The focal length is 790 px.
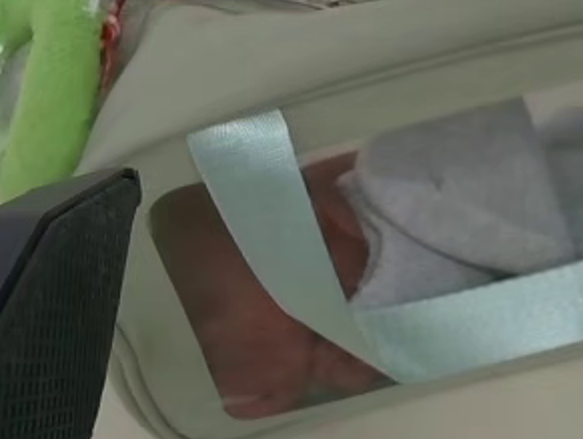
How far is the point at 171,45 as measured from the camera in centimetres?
19.6

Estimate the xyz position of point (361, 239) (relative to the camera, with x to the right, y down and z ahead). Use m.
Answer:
(0.023, 0.006, 0.264)

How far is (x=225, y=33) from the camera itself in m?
0.196

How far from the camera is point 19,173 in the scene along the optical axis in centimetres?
19.8

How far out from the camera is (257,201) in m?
0.200

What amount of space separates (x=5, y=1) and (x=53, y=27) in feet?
0.085

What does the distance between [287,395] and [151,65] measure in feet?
0.418

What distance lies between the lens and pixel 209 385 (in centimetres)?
26.0

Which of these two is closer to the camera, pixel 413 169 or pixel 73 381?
pixel 73 381

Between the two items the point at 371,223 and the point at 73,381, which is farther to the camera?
the point at 371,223

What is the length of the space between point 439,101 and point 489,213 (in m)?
0.071

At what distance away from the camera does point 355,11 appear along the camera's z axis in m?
0.199

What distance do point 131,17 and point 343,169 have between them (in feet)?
0.290

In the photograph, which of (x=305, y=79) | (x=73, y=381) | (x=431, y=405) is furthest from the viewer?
(x=431, y=405)

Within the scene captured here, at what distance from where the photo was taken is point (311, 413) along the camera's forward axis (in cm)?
28.0

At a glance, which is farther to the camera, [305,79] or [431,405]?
[431,405]

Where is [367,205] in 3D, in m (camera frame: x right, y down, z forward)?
(0.025, -0.005, 0.264)

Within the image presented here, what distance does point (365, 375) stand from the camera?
0.892 feet

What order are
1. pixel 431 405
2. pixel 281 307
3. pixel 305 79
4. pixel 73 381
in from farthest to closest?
pixel 431 405 > pixel 281 307 > pixel 305 79 > pixel 73 381

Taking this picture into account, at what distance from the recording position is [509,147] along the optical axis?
0.841 feet

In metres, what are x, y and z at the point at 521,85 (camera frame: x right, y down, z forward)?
(0.058, -0.034, 0.196)

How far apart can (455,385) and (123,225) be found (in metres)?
0.213

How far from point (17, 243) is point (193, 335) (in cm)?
17.1
